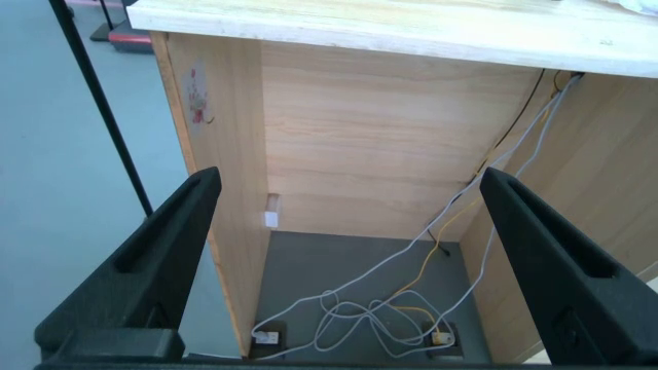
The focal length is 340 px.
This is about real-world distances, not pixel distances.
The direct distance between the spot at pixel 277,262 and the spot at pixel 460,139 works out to 75.2 centimetres.
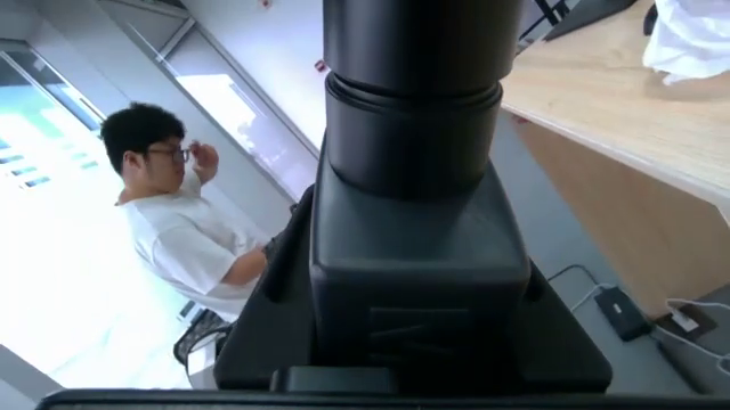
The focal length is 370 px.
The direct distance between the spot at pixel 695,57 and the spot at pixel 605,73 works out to 18.4 centimetres.
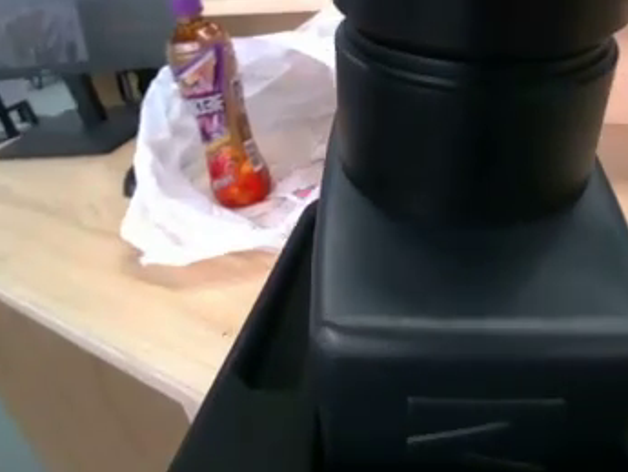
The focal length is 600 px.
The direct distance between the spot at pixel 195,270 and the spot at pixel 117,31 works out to 52.5 centimetres.
